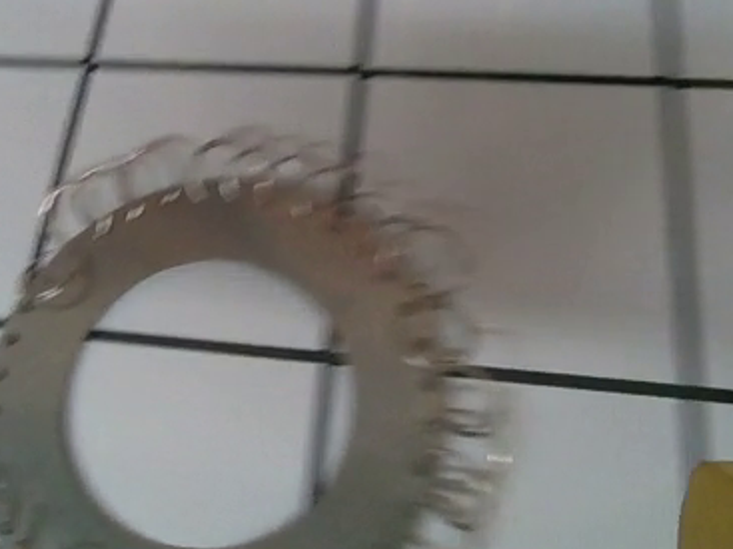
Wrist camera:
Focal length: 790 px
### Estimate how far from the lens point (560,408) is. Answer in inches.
About 9.0 in

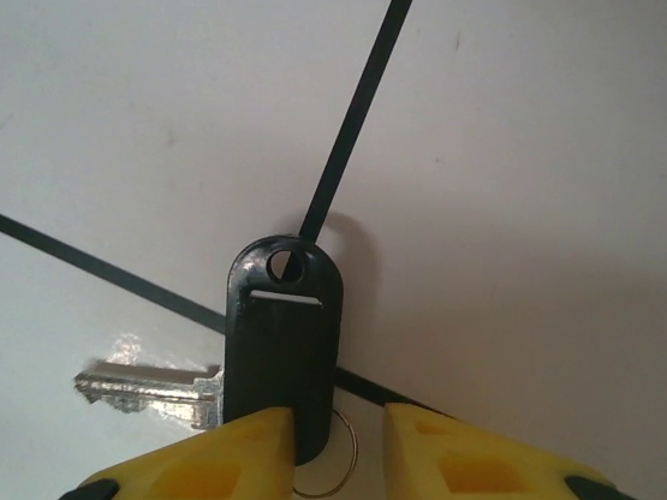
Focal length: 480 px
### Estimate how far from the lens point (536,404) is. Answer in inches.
About 3.6 in

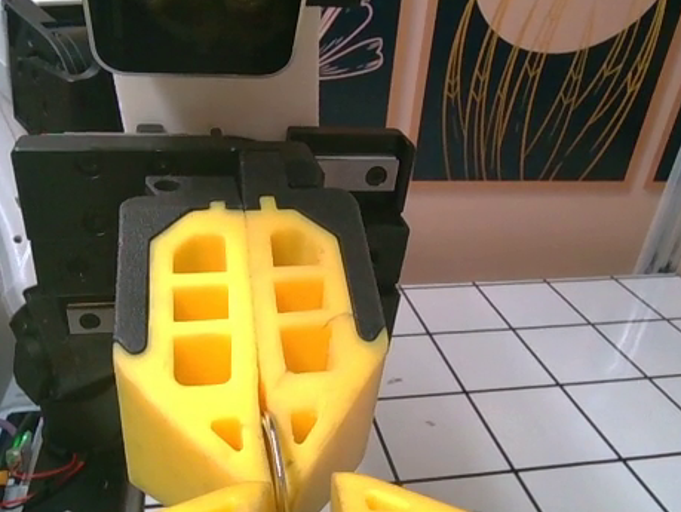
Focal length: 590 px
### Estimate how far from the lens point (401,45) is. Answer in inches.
About 27.4 in

